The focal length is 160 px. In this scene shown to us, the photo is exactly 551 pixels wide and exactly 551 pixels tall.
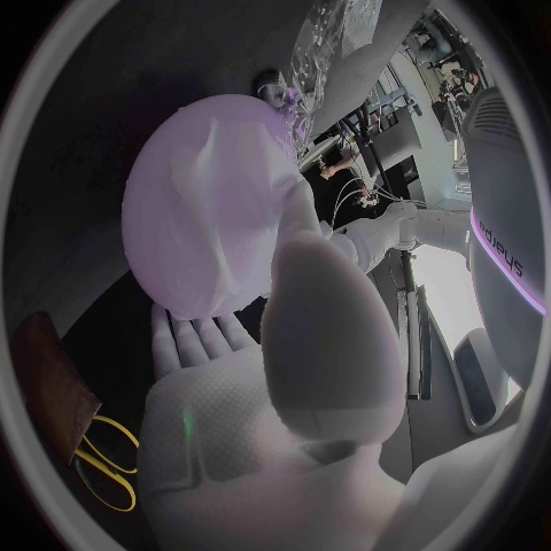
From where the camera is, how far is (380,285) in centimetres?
178.0

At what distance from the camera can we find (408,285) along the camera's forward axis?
0.505 m

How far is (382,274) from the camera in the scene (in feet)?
6.022

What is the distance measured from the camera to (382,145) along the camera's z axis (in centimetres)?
85.1

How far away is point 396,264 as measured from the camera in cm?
182.3

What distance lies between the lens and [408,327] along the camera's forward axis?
47.1cm

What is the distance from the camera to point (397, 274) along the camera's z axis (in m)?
1.756

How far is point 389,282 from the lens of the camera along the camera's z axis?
66.64 inches
